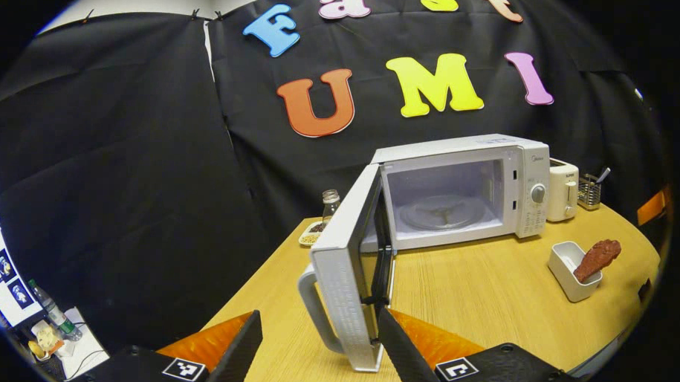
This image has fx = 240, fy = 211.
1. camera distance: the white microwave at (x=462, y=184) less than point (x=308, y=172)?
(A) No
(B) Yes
B
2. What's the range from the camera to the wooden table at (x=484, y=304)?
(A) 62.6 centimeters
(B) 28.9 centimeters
B
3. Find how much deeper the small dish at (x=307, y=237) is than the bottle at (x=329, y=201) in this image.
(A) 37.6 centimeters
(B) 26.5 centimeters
B
